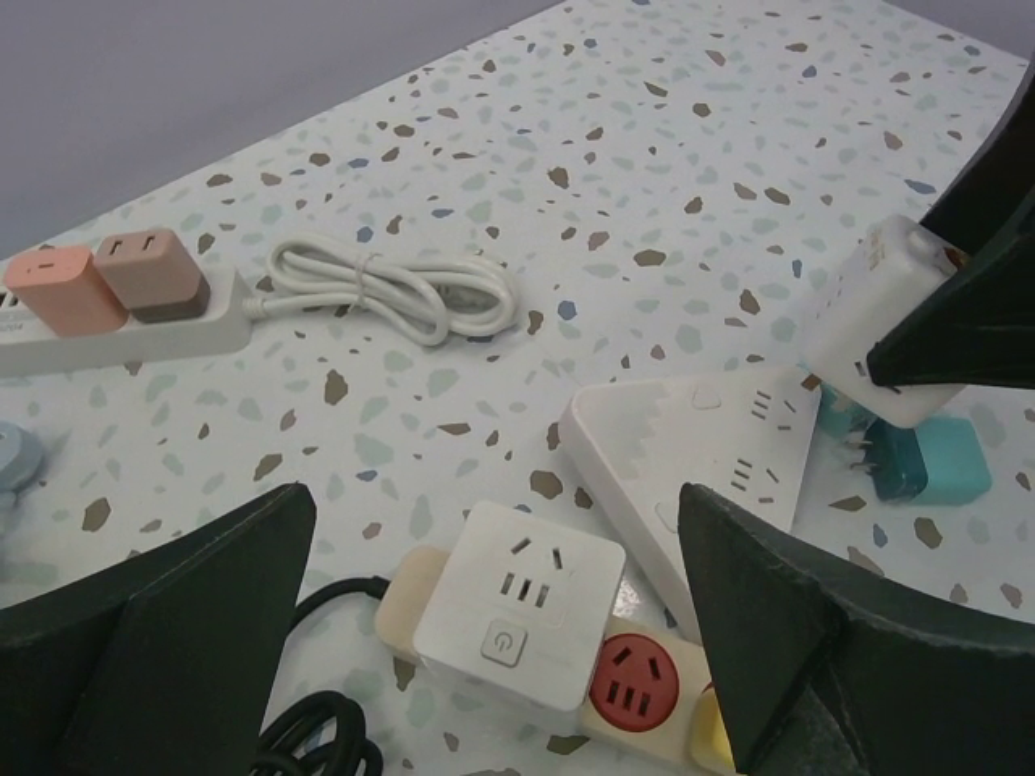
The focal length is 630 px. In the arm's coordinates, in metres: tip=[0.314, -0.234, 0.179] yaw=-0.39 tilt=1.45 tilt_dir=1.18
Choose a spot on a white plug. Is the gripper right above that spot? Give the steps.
White plug: pixel (511, 626)
Where the gripper would land: (516, 598)
Error right in the image ~ -0.001 m
Error up in the image ~ -0.010 m
Image right, in the arm's axes = (cos(yaw), sin(yaw)) = (cos(-0.39), sin(-0.39)) = (0.925, -0.380)
Image up, in the arm's axes = (-sin(yaw), cos(yaw)) = (0.380, 0.925)
Move = error right * image right + error up * image up = -0.001 * (0.925, -0.380) + (-0.010) * (0.380, 0.925) = (-0.005, -0.009) m
Goal = tip + move = (0.314, -0.234) + (-0.005, -0.009) = (0.309, -0.243) m
Length of the move = sqrt((-0.005)**2 + (-0.009)**2) = 0.010 m
Lined up (within 0.02 m)? 0.010 < 0.02, so yes
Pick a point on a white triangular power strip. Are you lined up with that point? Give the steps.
White triangular power strip: pixel (731, 432)
Where the gripper would land: (516, 598)
Error right in the image ~ 0.101 m
Error up in the image ~ 0.092 m
Image right, in the arm's axes = (cos(yaw), sin(yaw)) = (cos(-0.39), sin(-0.39)) = (0.925, -0.380)
Image up, in the arm's axes = (-sin(yaw), cos(yaw)) = (0.380, 0.925)
Move = error right * image right + error up * image up = 0.101 * (0.925, -0.380) + 0.092 * (0.380, 0.925) = (0.128, 0.047) m
Goal = tip + move = (0.314, -0.234) + (0.128, 0.047) = (0.442, -0.187) m
Length of the move = sqrt(0.128**2 + 0.047**2) = 0.136 m
Lined up (within 0.02 m)? 0.136 >= 0.02, so no
